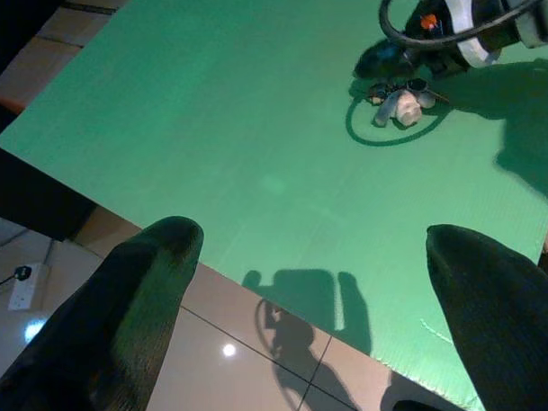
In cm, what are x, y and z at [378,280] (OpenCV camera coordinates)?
(8.1, 5.8, 28.1)

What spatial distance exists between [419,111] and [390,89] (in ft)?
0.12

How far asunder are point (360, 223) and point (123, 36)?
41.3 cm

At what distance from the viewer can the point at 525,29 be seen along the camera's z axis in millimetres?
233

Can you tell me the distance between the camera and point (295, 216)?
320mm

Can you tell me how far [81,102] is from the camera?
452mm

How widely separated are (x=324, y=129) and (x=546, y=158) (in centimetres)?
18.6

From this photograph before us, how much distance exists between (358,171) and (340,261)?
84 millimetres

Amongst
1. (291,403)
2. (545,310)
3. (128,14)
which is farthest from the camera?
(291,403)

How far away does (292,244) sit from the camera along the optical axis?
310 mm

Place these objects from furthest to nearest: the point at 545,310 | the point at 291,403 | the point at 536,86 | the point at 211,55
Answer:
the point at 291,403 > the point at 211,55 > the point at 536,86 > the point at 545,310

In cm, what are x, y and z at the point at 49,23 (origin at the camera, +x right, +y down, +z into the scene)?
(-47.5, -38.4, 77.4)

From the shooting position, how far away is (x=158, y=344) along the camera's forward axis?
78mm

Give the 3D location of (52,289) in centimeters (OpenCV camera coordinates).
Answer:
(-57.6, 21.8, 95.0)

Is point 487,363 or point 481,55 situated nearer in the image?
point 487,363

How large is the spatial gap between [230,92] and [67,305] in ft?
1.20

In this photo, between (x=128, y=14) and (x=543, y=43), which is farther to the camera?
(x=128, y=14)

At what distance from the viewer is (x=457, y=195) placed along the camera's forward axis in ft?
0.96

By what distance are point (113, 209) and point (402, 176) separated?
0.913 ft

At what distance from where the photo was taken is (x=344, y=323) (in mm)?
274

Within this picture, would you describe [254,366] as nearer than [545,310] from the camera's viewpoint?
No

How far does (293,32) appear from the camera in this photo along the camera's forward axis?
0.42m

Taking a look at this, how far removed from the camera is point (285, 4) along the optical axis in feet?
1.47
